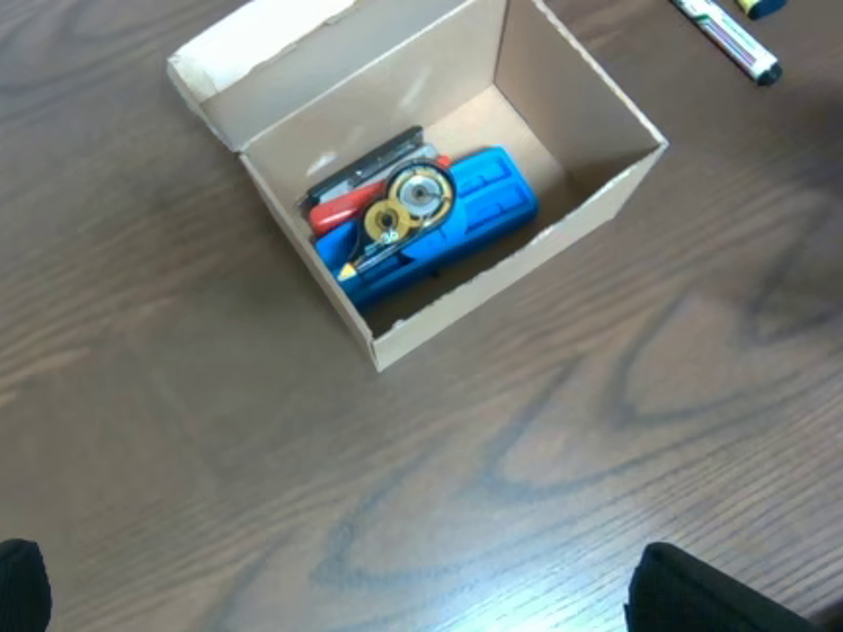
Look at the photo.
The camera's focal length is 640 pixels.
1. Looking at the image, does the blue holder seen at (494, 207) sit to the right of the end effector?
yes
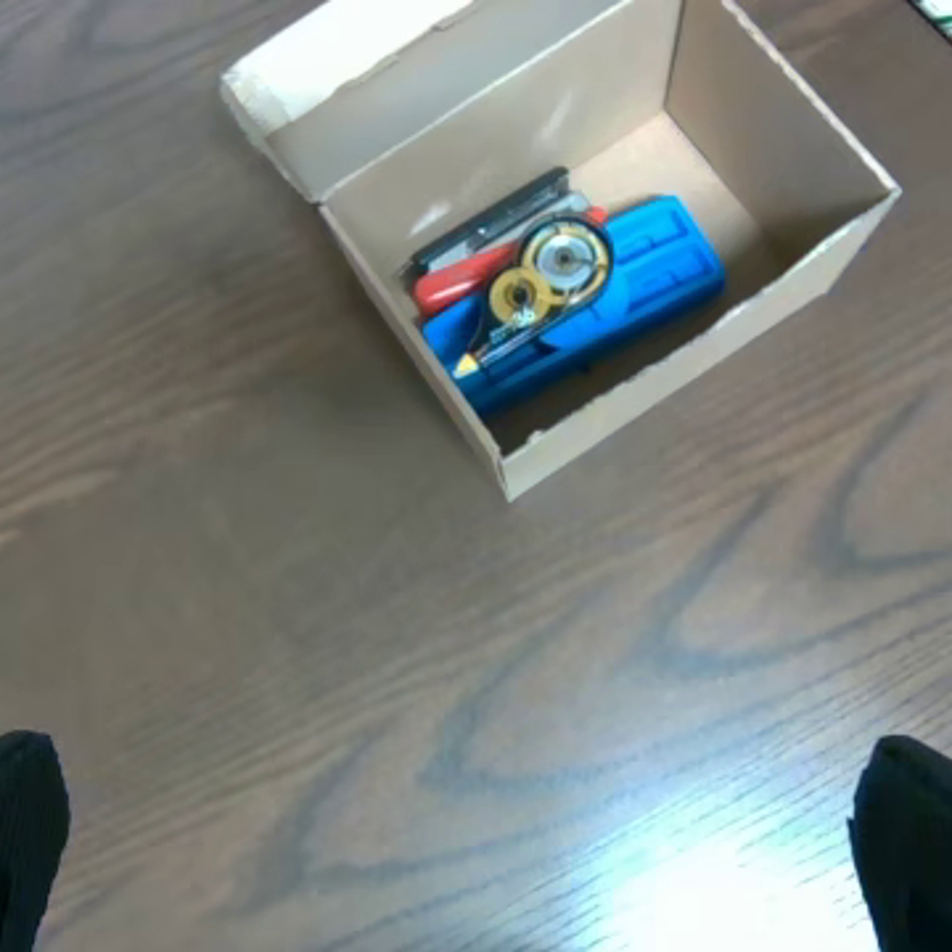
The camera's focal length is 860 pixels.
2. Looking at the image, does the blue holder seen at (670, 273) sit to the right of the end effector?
yes
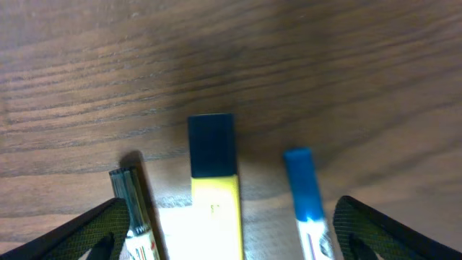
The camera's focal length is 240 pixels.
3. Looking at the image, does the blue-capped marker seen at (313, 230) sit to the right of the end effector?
yes
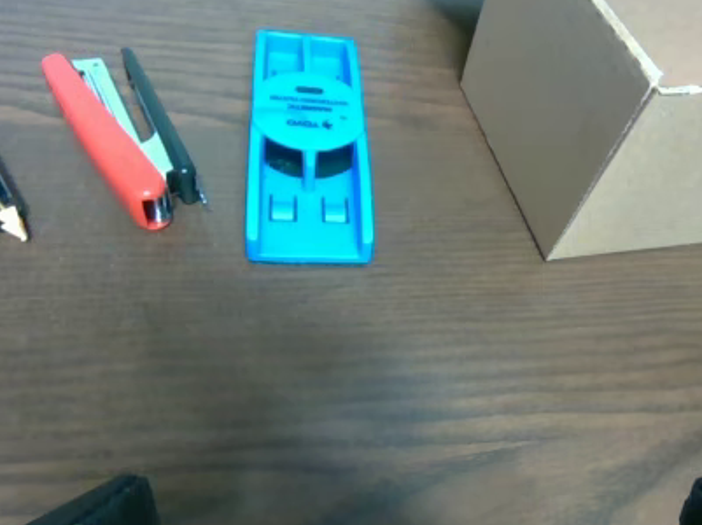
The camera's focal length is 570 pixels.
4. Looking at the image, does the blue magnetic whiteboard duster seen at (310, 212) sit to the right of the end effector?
no
